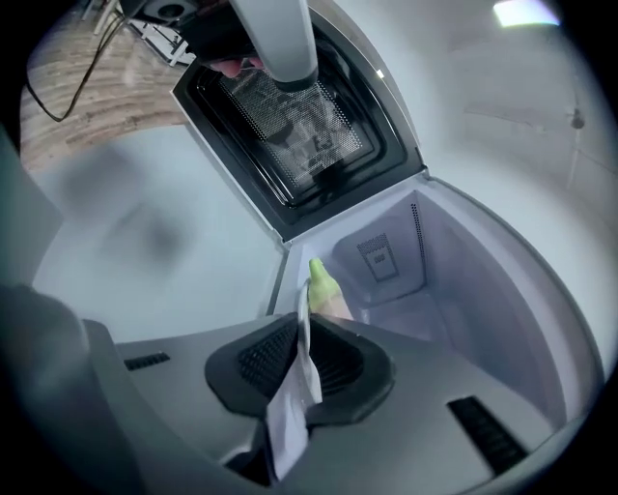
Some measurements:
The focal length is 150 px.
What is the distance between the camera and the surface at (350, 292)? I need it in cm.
30.7
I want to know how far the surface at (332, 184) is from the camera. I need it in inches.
7.6
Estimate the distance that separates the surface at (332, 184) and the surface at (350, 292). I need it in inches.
9.0
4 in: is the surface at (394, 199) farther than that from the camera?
Yes
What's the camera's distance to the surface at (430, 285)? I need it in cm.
26.4
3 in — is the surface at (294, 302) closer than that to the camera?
No
